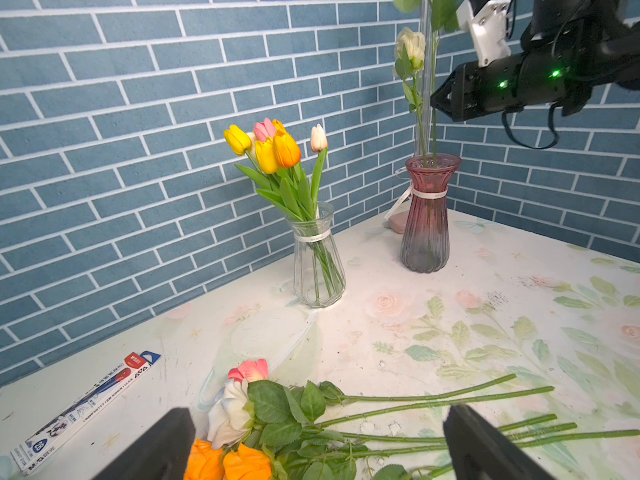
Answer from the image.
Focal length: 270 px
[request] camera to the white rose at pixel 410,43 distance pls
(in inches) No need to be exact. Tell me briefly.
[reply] Somewhere near 22 in.
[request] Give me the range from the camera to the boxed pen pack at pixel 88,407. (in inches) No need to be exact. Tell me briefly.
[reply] Close to 16 in.
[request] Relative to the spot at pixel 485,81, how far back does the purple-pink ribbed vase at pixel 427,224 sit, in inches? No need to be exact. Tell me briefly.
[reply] Something like 7 in.
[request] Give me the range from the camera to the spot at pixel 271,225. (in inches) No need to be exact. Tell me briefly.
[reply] About 28 in from the camera.
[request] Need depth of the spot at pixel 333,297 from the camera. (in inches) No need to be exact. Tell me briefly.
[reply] Depth: 21 in.
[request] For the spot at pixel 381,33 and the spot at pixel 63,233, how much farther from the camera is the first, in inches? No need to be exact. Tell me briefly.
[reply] 10 in more distance.
